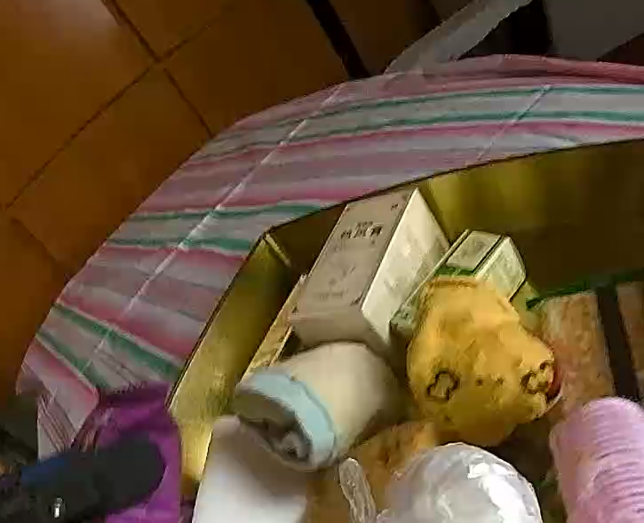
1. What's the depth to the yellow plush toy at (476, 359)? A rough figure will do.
The yellow plush toy at (476, 359) sits about 19 centimetres away.
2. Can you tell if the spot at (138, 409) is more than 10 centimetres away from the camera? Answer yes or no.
yes
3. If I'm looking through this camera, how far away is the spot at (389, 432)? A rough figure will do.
Approximately 21 centimetres.
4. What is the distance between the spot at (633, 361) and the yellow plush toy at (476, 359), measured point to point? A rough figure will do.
Close to 7 centimetres.
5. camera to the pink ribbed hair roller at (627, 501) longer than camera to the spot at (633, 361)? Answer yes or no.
no
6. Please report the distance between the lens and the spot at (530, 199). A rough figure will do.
Around 30 centimetres.
